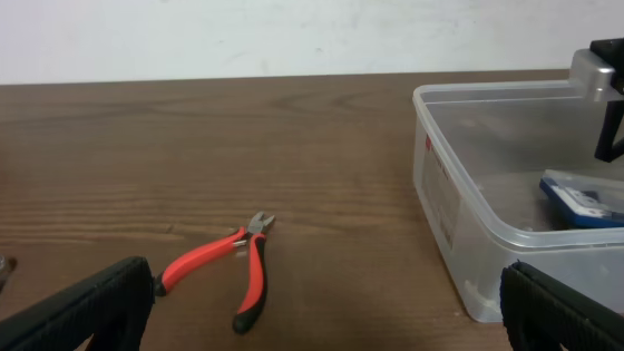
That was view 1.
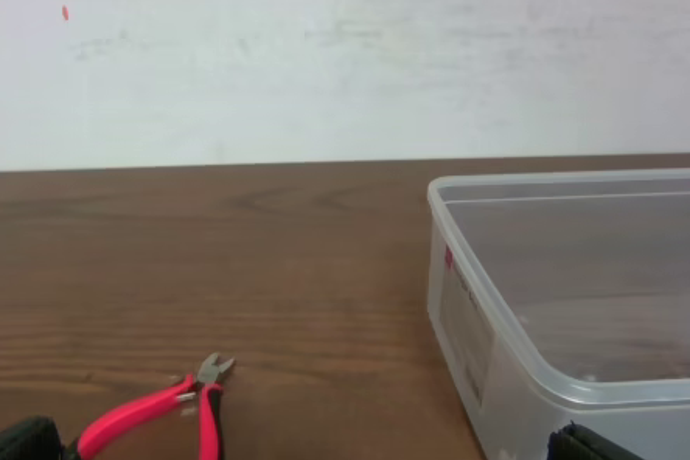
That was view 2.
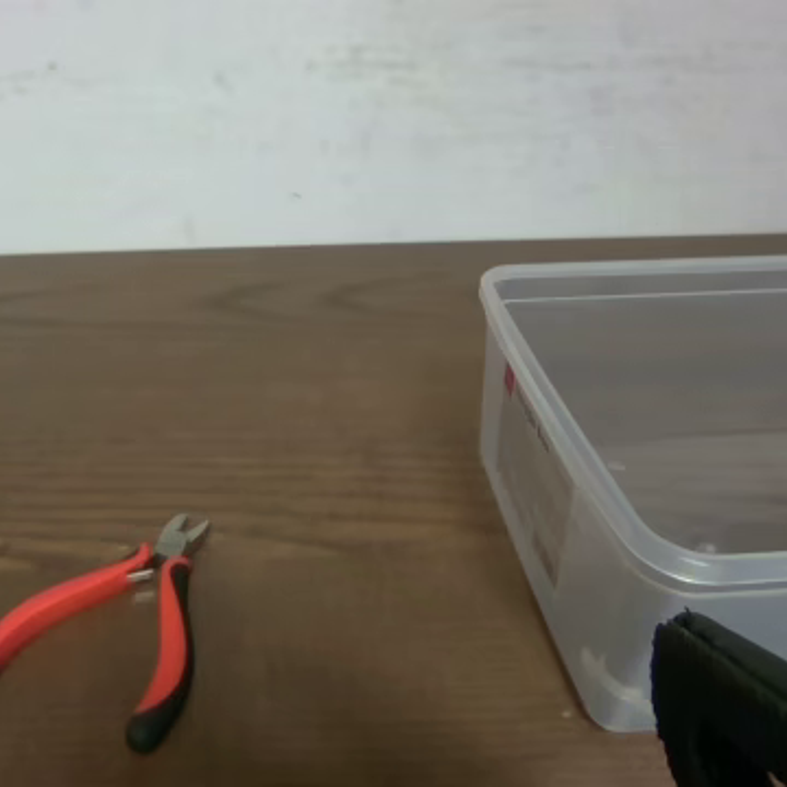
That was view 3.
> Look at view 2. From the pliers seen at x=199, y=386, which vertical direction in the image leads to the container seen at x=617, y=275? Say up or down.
up
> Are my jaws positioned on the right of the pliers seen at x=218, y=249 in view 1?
yes
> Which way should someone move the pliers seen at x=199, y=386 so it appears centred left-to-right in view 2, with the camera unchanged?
right
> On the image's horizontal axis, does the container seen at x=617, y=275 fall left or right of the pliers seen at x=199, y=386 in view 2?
right
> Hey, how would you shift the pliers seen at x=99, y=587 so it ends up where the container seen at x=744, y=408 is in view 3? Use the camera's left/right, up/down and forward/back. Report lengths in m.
0.325 metres right, 0.072 metres up, 0.094 metres forward
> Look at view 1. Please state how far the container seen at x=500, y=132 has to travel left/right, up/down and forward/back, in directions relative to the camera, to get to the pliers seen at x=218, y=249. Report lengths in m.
0.260 metres left, 0.098 metres down, 0.065 metres back
